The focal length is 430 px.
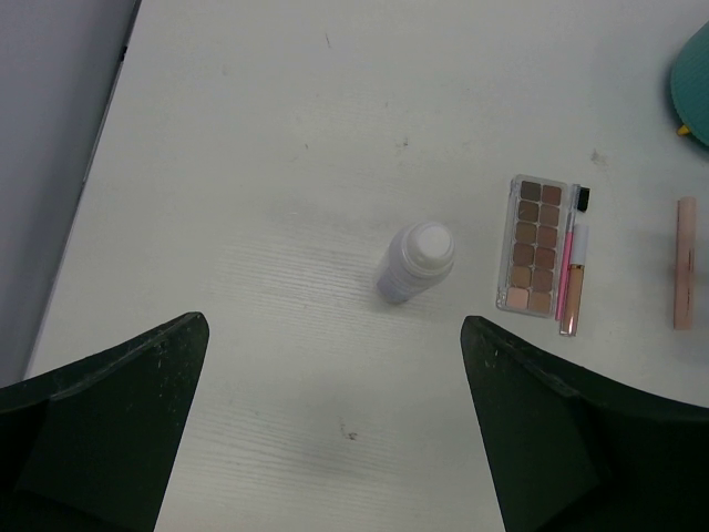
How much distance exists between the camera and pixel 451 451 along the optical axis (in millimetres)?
375

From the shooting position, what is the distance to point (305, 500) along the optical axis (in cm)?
36.3

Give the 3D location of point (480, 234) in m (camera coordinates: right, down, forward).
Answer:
(0.123, -0.037, 0.408)

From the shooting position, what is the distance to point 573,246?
0.407 m

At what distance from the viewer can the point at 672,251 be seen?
1.353ft

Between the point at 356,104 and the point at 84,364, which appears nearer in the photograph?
the point at 84,364

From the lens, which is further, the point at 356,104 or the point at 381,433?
the point at 356,104

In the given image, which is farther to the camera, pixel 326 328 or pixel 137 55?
pixel 137 55

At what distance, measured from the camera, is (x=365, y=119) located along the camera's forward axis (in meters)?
0.422

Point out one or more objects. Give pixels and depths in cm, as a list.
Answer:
- white bottle [415, 263]: 25.2 cm

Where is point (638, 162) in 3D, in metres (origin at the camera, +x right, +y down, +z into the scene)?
(0.288, -0.111, 0.427)

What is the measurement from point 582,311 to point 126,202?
43.5 cm

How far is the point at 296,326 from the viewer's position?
0.386 metres

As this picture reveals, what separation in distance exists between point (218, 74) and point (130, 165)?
4.87 inches

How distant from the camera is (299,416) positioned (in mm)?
374

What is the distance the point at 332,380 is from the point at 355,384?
0.020m

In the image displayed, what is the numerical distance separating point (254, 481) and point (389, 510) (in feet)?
0.384

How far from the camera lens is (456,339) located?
391 mm
